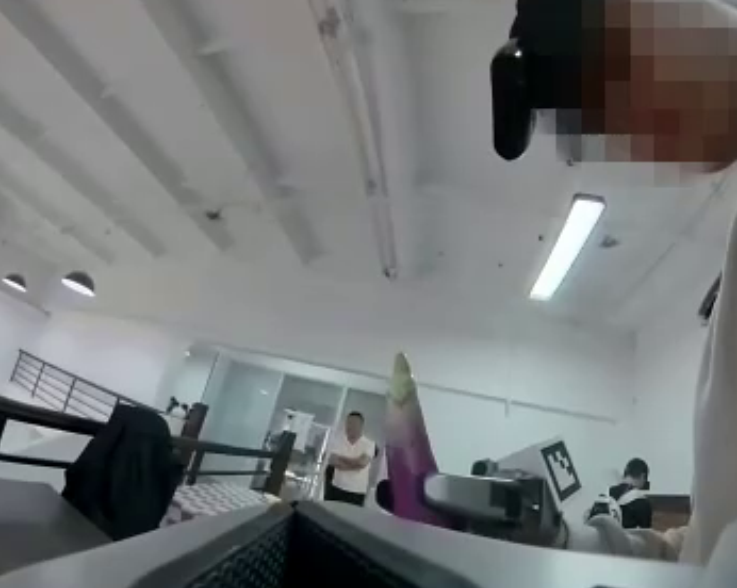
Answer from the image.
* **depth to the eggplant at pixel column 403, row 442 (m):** 0.25
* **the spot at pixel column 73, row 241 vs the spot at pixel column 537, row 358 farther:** spot at pixel column 73, row 241
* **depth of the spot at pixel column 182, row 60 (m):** 1.95
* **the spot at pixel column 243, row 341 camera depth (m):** 4.16
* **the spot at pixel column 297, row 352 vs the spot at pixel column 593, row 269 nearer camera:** spot at pixel column 593, row 269
